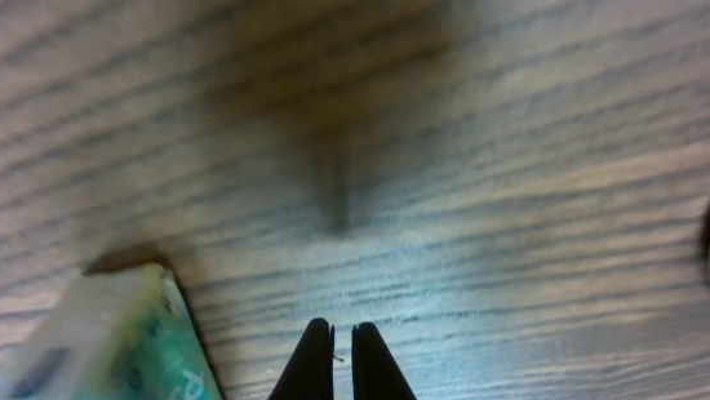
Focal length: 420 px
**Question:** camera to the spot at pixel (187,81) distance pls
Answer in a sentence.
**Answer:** That's 96 millimetres.

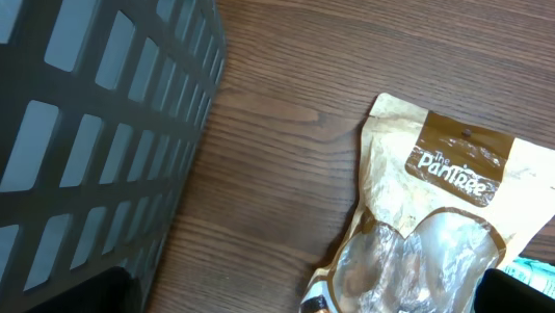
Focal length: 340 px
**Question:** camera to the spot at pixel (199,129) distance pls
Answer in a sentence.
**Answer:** That's 295 millimetres.

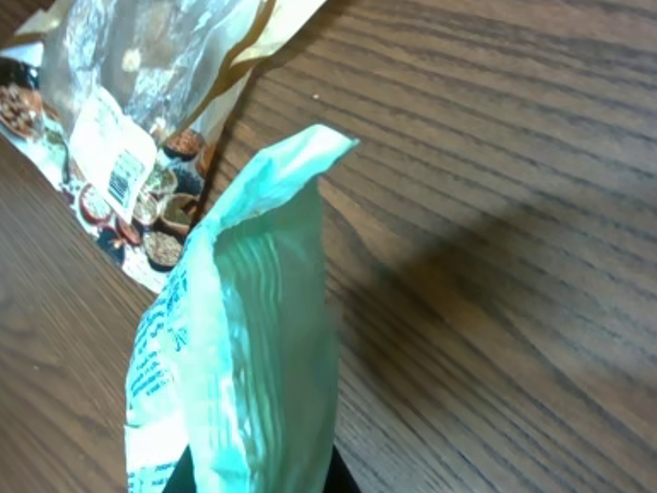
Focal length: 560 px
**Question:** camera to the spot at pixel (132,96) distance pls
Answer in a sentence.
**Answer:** That's 225 millimetres.

